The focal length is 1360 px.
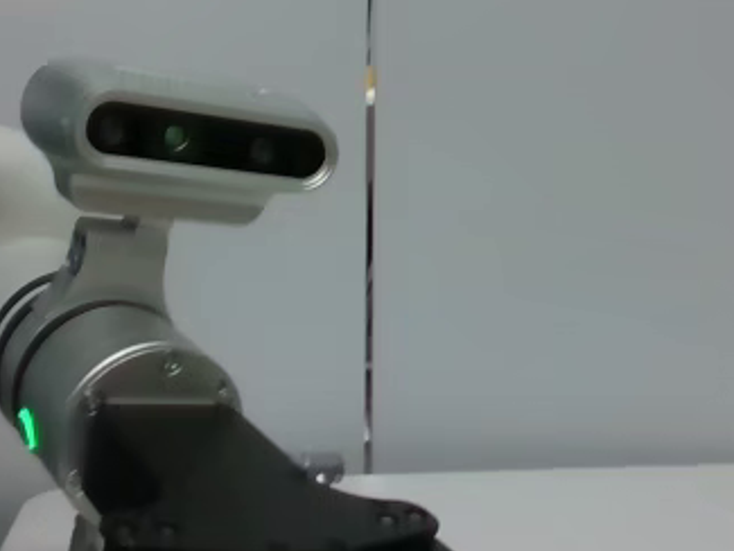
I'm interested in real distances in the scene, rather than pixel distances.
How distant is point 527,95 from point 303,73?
0.13 metres

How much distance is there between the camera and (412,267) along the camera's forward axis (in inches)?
31.51

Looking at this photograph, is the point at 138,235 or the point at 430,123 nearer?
the point at 138,235

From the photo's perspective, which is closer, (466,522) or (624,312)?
(466,522)

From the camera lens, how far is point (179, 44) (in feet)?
2.52

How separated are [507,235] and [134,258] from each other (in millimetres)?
376

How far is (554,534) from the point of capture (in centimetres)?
70.3

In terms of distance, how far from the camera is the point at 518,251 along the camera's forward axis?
799 millimetres

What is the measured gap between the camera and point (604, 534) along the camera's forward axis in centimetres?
70.3

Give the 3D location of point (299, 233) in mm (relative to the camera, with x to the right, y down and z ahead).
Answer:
(-39, -24, 796)

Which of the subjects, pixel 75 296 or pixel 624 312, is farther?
pixel 624 312

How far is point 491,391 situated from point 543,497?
8.2 centimetres

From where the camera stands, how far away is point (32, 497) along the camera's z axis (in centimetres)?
79.1

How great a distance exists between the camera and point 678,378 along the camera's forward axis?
814 mm

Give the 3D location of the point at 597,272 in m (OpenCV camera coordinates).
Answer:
(0.136, -0.002, 0.801)

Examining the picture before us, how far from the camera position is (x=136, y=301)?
0.46 m

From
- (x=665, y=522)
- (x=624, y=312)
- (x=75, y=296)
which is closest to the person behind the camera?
(x=75, y=296)

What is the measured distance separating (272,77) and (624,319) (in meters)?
0.25

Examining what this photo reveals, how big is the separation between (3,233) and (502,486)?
36.1cm

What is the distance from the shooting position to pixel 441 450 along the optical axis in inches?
32.38

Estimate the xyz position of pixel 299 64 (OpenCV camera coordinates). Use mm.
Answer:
(-39, -120, 772)

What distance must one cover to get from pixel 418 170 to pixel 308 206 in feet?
0.22

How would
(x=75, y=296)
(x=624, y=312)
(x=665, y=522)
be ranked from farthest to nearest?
(x=624, y=312)
(x=665, y=522)
(x=75, y=296)
